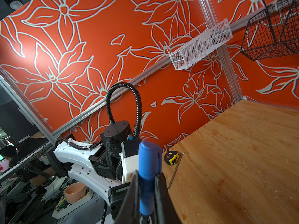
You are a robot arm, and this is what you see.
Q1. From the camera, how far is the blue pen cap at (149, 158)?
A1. 81 millimetres or so.

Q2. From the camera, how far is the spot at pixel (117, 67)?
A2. 654 millimetres or so.

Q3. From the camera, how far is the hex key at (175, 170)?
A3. 592 millimetres or so.

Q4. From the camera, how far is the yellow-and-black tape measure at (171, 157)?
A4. 634 millimetres or so.

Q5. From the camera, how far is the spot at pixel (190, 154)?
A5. 629 millimetres or so.

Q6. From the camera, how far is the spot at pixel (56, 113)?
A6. 649 millimetres or so.

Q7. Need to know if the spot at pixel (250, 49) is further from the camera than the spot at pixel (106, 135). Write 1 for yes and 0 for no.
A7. 1

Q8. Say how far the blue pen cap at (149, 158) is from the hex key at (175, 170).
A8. That's roughly 571 millimetres.

